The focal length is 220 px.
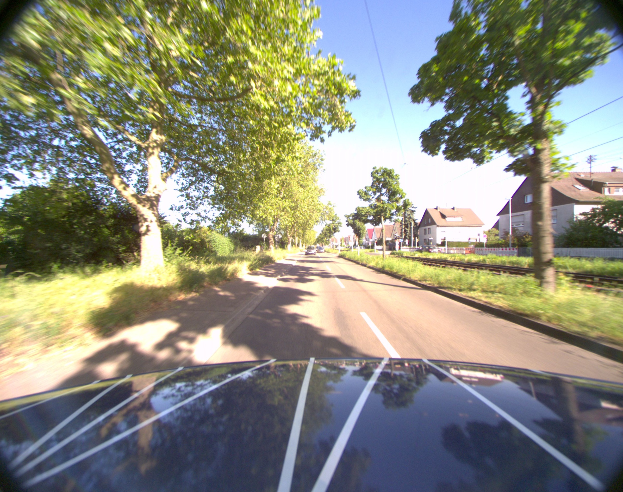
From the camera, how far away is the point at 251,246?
42.5 m

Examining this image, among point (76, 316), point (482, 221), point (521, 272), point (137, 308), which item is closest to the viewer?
point (76, 316)

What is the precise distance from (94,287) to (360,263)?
1560cm

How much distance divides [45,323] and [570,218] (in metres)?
41.4

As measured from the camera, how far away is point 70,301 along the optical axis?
16.7 ft

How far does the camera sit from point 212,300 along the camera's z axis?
638 centimetres

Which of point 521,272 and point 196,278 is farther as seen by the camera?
point 521,272

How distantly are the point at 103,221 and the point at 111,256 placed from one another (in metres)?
1.80

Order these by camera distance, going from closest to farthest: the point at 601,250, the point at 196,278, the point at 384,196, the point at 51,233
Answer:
1. the point at 196,278
2. the point at 51,233
3. the point at 384,196
4. the point at 601,250

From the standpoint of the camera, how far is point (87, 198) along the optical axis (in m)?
9.87

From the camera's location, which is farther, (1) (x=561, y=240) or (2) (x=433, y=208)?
(2) (x=433, y=208)

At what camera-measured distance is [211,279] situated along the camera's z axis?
8068mm

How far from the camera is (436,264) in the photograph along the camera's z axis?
18.6m

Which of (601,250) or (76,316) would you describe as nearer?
(76,316)

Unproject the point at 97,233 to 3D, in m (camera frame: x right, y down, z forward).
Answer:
(-10.14, -0.71, 10.32)

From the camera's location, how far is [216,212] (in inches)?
428

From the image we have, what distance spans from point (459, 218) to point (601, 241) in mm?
35227

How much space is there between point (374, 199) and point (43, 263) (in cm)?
1789

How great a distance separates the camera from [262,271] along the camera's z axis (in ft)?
45.1

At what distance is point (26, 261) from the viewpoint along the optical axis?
8.43 m

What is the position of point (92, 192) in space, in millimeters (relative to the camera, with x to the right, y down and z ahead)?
(-9810, -2506, 9736)

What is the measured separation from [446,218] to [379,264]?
166 ft

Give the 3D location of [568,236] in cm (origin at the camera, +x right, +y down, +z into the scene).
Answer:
(2582, -124, 2213)
